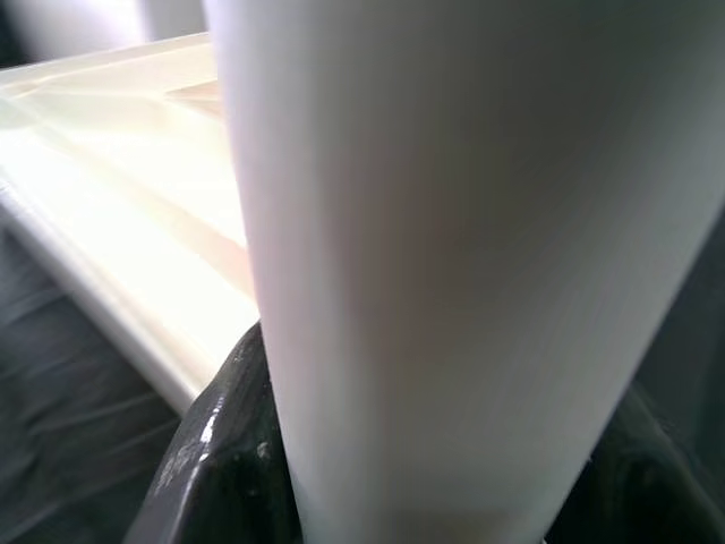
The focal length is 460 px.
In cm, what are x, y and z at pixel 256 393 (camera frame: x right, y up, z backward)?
(-1.4, -1.7, -6.2)

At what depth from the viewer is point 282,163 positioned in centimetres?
5.3

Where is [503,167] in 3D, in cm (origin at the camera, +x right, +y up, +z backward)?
(1.4, 1.0, -4.4)

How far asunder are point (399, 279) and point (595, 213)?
0.071ft

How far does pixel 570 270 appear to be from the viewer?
5.0cm

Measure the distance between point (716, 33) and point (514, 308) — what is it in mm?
31

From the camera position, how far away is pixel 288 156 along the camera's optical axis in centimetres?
5.2

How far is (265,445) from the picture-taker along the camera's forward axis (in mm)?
57

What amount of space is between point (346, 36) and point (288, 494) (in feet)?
0.180

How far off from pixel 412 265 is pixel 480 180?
0.012 metres

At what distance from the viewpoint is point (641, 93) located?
42mm

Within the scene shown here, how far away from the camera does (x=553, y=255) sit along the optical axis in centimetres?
4.8

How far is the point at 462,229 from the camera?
47 millimetres

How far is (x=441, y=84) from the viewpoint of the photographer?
0.137 feet

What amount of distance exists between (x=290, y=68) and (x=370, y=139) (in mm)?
12

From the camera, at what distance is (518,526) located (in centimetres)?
5.8

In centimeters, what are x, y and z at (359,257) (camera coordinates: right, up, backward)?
(0.0, 0.1, -5.2)
